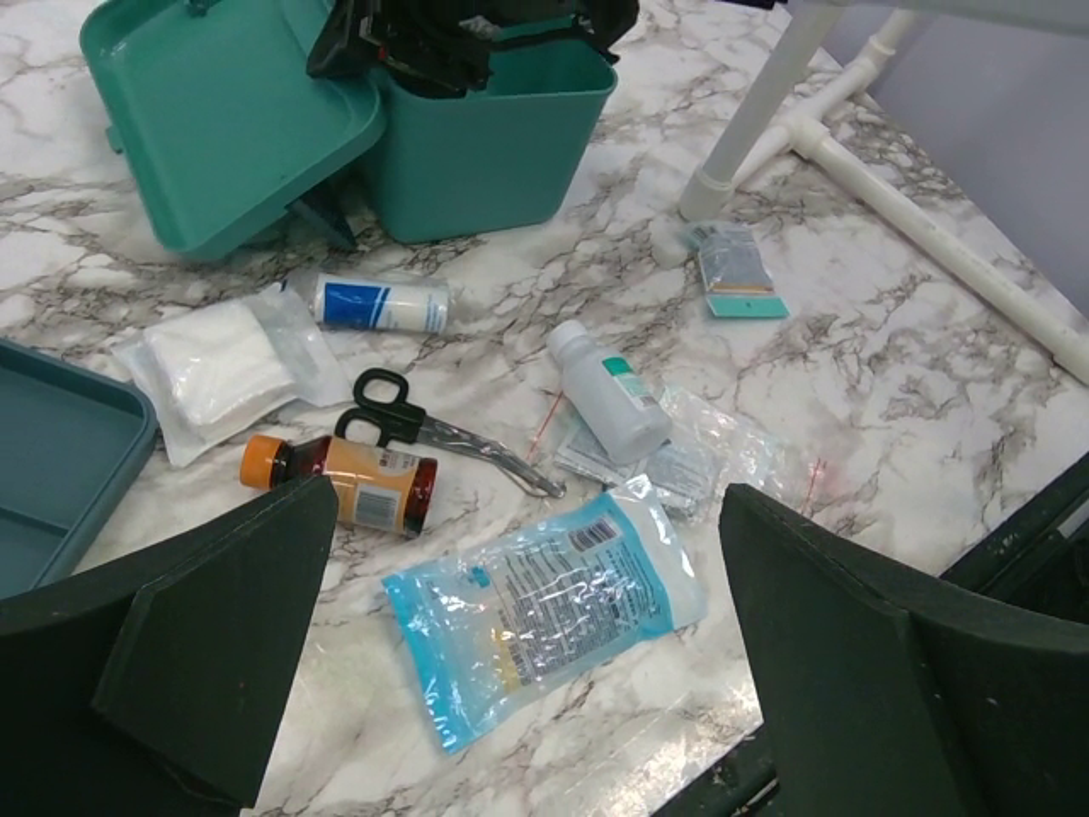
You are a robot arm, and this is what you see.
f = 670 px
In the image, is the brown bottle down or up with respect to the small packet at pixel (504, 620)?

Up.

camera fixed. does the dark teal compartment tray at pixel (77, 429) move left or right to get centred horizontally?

Right.

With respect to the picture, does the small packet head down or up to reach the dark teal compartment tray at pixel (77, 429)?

Up.

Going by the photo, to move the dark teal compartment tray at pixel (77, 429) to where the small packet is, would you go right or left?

Right.

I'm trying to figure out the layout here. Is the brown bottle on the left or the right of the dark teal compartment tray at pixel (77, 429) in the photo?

Right.

